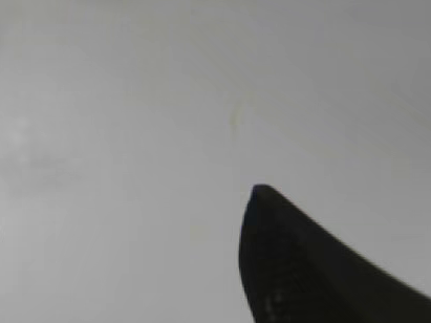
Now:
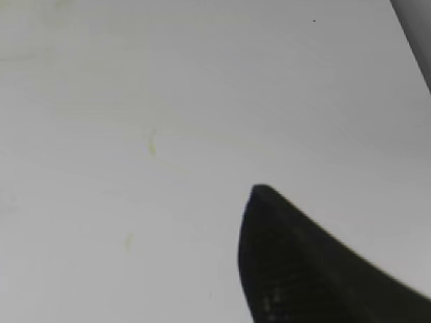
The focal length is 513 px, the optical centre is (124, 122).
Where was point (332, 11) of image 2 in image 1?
out of view
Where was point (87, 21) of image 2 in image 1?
out of view
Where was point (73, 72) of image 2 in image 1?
[161, 24]
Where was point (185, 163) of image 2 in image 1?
[270, 146]
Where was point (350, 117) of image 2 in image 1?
out of view
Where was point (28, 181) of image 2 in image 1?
[104, 148]
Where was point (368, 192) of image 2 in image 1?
out of view
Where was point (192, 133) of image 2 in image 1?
[283, 112]
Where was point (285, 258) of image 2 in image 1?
on the gripper
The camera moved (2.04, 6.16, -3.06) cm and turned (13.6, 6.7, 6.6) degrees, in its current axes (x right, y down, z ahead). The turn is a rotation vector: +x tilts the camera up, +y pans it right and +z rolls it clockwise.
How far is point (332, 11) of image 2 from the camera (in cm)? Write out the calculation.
In image 1: out of view, so can't triangulate
Estimated depth ~ 50.7 cm
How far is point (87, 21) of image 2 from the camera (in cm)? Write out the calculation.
In image 1: out of view, so can't triangulate
Estimated depth ~ 47.2 cm
